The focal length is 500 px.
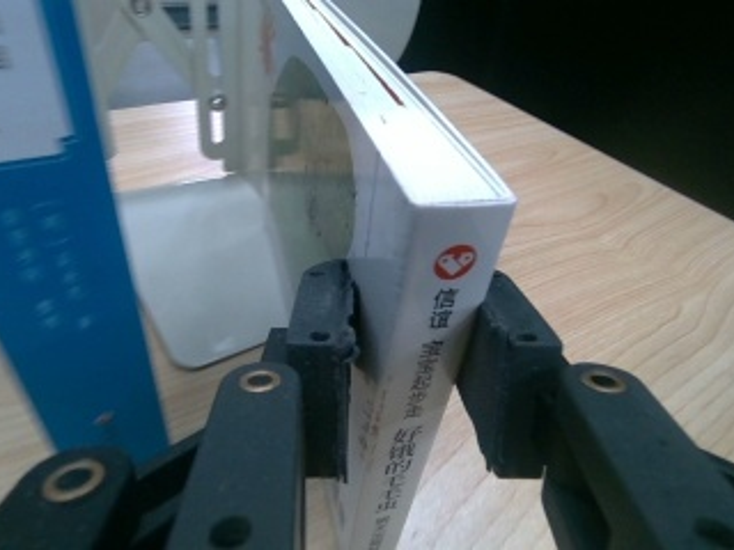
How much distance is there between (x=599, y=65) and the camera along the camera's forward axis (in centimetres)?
112.1

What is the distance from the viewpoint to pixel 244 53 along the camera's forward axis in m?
0.260

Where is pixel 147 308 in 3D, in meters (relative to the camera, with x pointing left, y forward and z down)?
(0.096, 0.214, 0.015)

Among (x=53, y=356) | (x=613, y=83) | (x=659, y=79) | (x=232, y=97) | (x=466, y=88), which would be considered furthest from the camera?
(x=613, y=83)

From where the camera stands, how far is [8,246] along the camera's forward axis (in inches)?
3.32

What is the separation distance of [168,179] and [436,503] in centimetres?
23.4

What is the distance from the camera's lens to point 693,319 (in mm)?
267

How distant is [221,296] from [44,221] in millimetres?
142

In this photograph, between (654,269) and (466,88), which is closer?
(654,269)

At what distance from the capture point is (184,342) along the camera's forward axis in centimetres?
20.3

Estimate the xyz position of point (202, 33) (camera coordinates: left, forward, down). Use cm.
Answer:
(8.4, 25.0, -12.4)

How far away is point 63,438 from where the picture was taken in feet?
0.391

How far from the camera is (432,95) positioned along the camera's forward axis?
0.463 m

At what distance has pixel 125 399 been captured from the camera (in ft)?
0.402

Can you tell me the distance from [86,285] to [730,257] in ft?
1.187

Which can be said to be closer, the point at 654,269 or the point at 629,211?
the point at 654,269

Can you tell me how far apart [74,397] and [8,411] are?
85 mm

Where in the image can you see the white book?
(402, 264)
